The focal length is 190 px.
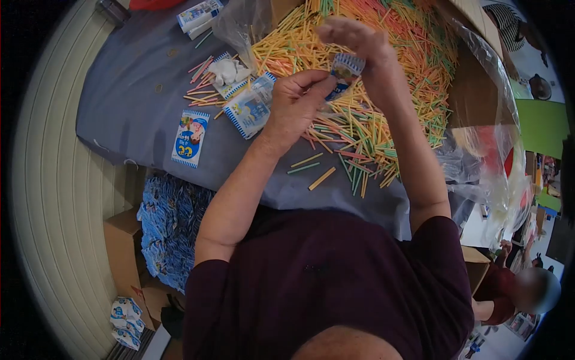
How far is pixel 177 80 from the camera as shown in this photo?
0.956 ft

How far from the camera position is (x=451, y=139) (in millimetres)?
351

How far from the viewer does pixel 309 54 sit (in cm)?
29.4

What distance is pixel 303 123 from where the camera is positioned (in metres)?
0.22

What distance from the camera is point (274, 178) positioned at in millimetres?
337

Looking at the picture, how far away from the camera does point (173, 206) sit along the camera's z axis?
0.50m

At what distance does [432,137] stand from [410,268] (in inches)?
13.43

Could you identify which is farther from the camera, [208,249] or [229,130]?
[229,130]

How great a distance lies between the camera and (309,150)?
1.100 feet

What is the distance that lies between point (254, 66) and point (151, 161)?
0.941 feet

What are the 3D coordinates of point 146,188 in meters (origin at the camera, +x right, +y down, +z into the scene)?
(-0.495, 0.020, 0.474)

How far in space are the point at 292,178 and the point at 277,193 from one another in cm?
3.9

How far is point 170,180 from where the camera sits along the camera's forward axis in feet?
1.62

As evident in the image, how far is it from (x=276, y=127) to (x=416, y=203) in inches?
10.68

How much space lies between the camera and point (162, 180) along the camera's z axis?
48.6 cm

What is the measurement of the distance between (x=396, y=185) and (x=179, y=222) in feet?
2.04

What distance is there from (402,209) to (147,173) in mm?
843

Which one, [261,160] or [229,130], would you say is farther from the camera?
[229,130]

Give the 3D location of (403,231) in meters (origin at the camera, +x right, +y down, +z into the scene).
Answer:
(0.259, 0.118, 0.373)

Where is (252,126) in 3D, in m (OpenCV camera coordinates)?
(-0.071, -0.095, 0.304)
